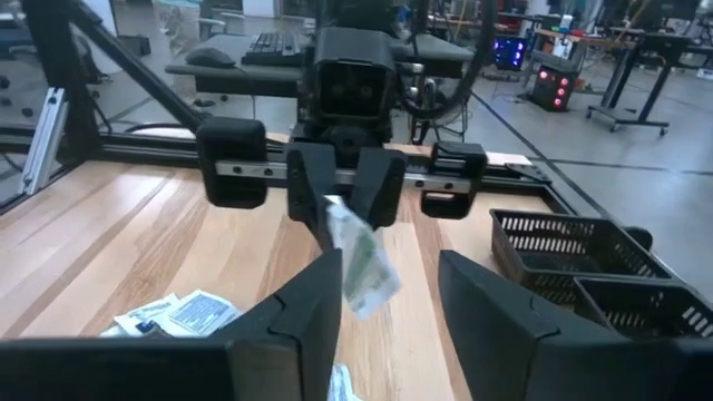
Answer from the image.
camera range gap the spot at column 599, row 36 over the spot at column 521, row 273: 384.5 centimeters
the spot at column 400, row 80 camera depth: 23.7 centimeters
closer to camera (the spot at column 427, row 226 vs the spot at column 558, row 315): the spot at column 558, row 315
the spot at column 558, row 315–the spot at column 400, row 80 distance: 19.8 centimeters
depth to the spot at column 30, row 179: 44.8 centimeters
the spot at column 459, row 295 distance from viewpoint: 8.9 centimeters
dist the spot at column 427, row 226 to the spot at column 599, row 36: 501.8 centimeters
